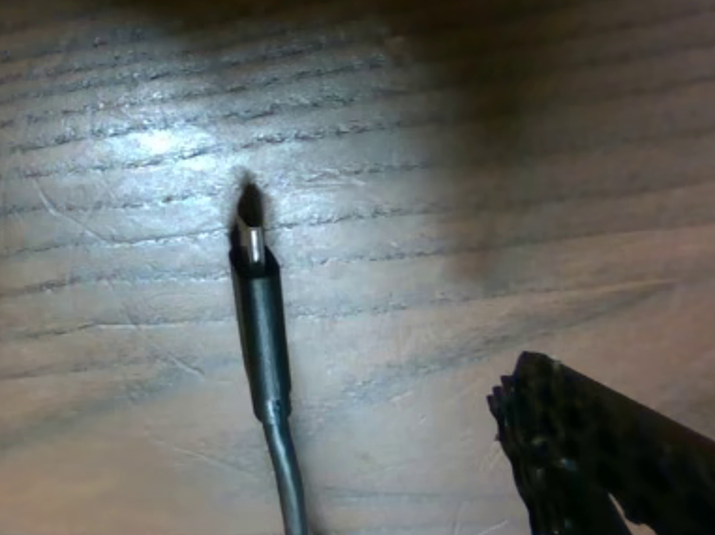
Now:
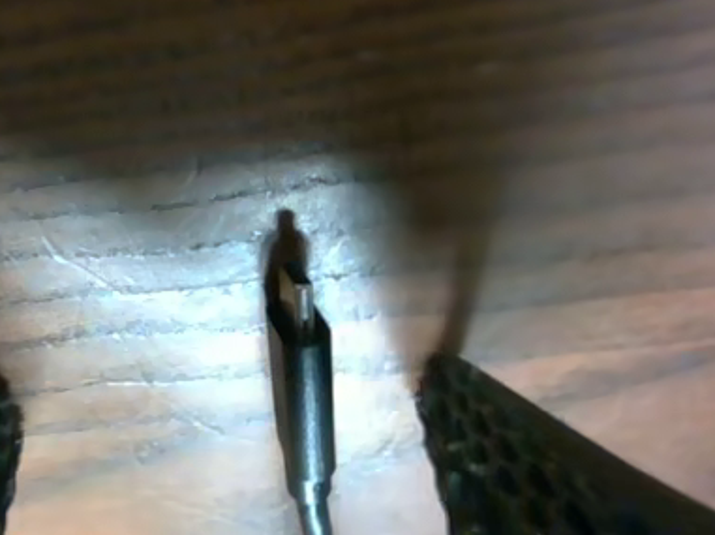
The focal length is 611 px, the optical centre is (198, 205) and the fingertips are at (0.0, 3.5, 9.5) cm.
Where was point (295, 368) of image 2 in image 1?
[249, 299]
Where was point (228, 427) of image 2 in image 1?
[207, 368]
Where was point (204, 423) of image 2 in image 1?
[186, 364]
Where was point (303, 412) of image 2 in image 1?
[258, 338]
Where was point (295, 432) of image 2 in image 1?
[254, 358]
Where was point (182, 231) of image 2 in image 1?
[155, 186]
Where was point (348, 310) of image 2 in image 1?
[301, 256]
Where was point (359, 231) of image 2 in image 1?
[303, 185]
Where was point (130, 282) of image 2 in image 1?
[114, 232]
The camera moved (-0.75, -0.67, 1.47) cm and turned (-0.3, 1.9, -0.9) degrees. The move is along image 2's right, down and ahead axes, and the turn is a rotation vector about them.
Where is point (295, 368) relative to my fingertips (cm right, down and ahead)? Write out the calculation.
Match in image 1: (249, 299)
Lens distortion: small
With the camera's turn undone = (249, 299) rotated by (0.3, -1.9, 0.9) degrees = (227, 296)
Shift in y = 296 − 368 = -72 px
Pixels from centre = 296 − 205 = 91 px
Depth = (focal length × move down − pixels from centre × move ahead) ÷ shift = (611 × (-0.67) − 91 × 1.47) ÷ (-72) = (-409.37 − 133.77) ÷ (-72) = -543.14 ÷ (-72) = 7.5 cm
Right of the camera = (x − centre x) × depth ÷ focal length = (295 − 198) × 7.5 ÷ 611 = 1.2 cm
Down from the camera = (y − centre y) × depth ÷ focal length = (368 − 205) × 7.5 ÷ 611 = 2.0 cm
Offset = (right, down, depth) − fingertips = (1.2, 2.0, 7.5) − (0.0, 3.5, 9.5) = (1.2, -1.5, -2.0) cm
Between the fingers? no
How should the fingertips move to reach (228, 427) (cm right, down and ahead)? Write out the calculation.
Match in image 1: (207, 368)
Lens distortion: small
With the camera's turn undone = (207, 368) rotated by (0.3, -1.9, 0.9) degrees = (184, 365)
Shift in y = 365 − 427 = -62 px
Pixels from centre = 365 − 205 = 160 px
Depth = (focal length × move down − pixels from centre × move ahead) ÷ shift = (611 × (-0.67) − 160 × 1.47) ÷ (-62) = (-409.37 − 235.2) ÷ (-62) = -644.57 ÷ (-62) = 10.4 cm
Right of the camera = (x − centre x) × depth ÷ focal length = (228 − 198) × 10.4 ÷ 611 = 0.5 cm
Down from the camera = (y − centre y) × depth ÷ focal length = (427 − 205) × 10.4 ÷ 611 = 3.8 cm
Offset = (right, down, depth) − fingertips = (0.5, 3.8, 10.4) − (0.0, 3.5, 9.5) = (0.5, 0.3, 0.9) cm
Between the fingers? maybe
